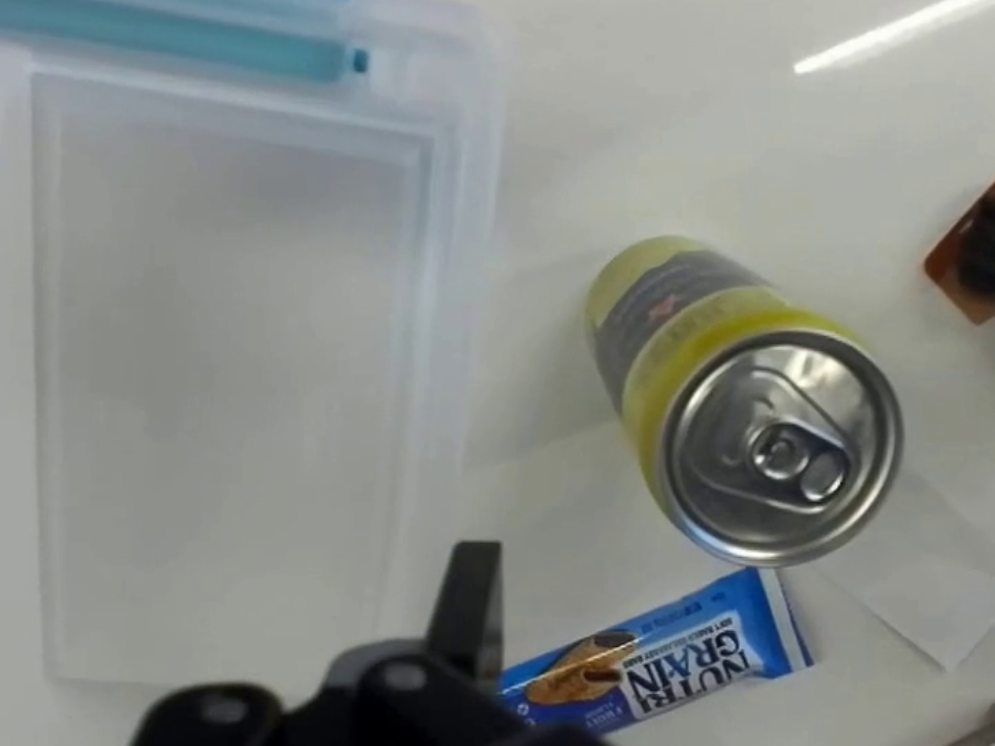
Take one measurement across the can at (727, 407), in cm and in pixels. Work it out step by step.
Actual size ~ 5.2 cm
Edge pixels: (664, 513), (792, 302)
Size in pixels = sqrt((792 - 664)**2 + (513 - 302)**2) = 247 px
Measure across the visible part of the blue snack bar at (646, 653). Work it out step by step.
Actual size ~ 3.8 cm
Edge pixels: (633, 619), (669, 709)
Size in pixels = sqrt((669 - 633)**2 + (709 - 619)**2) = 97 px
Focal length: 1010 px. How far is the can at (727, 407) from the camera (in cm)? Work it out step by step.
Depth = focal length * actual size / size in pixels = 1010 * 5.2 / 247 = 21.3 cm
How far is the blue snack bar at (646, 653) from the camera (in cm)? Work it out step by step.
Depth = focal length * actual size / size in pixels = 1010 * 3.8 / 97 = 39.6 cm
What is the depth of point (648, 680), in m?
0.380
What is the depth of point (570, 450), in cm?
36.2
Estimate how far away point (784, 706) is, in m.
0.409
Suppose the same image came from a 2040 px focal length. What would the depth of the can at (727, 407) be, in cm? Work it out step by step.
Depth = focal length * actual size / size in pixels = 2040 * 5.2 / 247 = 42.9 cm
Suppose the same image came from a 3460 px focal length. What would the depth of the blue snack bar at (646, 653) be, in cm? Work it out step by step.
Depth = focal length * actual size / size in pixels = 3460 * 3.8 / 97 = 135.5 cm
